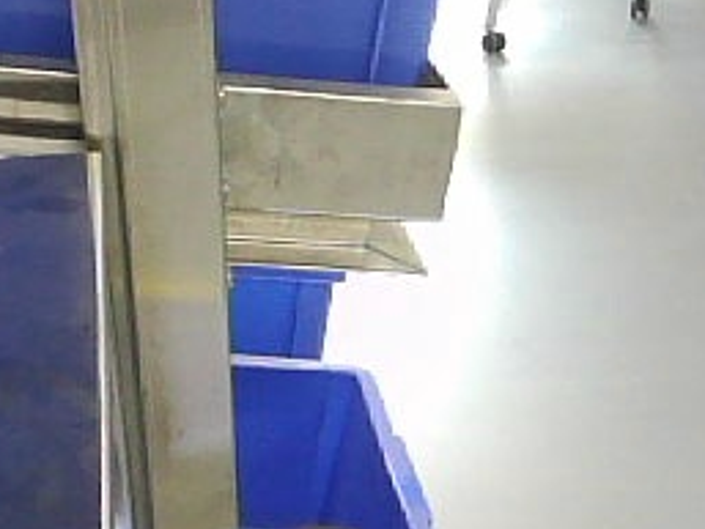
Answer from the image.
1. Along the viewing direction, how far away is point (621, 165), in meters? Answer in a sentence.
The distance from the camera to point (621, 165) is 2.70m.
2. Along the viewing direction, how far away is point (624, 130), in meters? Answer in a sentence.
The distance from the camera to point (624, 130) is 2.88m.
3. Along the viewing direction, how far away is point (69, 176), in meters? Answer in a sentence.
The distance from the camera to point (69, 176) is 0.61m.
4. Along the viewing direction, how far away is point (377, 404), in meters? Answer in a sentence.
The distance from the camera to point (377, 404) is 1.21m.
5. Along the viewing direction, how far away is point (613, 261), in meters? Answer in a sentence.
The distance from the camera to point (613, 261) is 2.32m.
6. Along the viewing direction, how far away is point (497, 261), in meters? Answer in a sentence.
The distance from the camera to point (497, 261) is 2.32m.
7. How far from the camera would you say point (678, 374) is, in meters? Answer in a sentence.
Relative to the camera, point (678, 374) sits at a depth of 1.99m.
8. What's the length of the vector from point (613, 261) to point (624, 130), in meters? Answer in a sentence.
The 3D distance between point (613, 261) and point (624, 130) comes to 0.64m.
